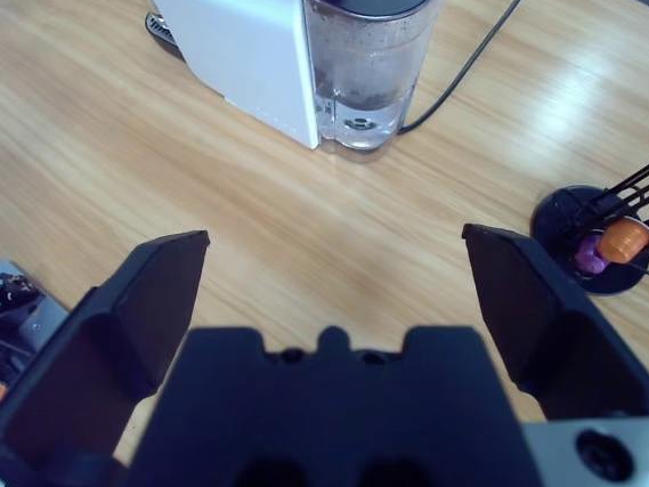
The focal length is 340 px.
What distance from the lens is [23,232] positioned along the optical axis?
356 mm

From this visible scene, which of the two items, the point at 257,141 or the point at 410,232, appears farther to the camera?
the point at 257,141

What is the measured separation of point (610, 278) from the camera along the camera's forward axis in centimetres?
30.0

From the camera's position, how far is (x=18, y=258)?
1.140ft

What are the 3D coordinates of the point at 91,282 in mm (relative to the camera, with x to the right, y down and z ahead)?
(-225, 38, 335)

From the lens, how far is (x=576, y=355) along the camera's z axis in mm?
69

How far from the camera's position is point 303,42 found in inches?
9.52

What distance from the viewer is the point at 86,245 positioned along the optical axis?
13.70 inches

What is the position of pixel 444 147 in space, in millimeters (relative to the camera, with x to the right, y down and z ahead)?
(129, -103, 361)

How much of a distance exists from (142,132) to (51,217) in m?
0.13

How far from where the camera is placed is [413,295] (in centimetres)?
31.4

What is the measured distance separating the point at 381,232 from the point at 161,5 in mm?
291

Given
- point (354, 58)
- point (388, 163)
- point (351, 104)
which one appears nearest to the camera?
point (354, 58)

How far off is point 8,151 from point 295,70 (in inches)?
14.13

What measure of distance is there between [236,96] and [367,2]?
0.20 m

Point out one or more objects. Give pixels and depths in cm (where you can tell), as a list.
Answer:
- water tank [368,56]
- orange capsule [624,237]: 24.7 cm
- purple capsule [587,252]: 27.6 cm

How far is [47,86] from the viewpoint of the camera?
416 mm

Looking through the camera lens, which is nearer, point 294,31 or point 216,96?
point 294,31
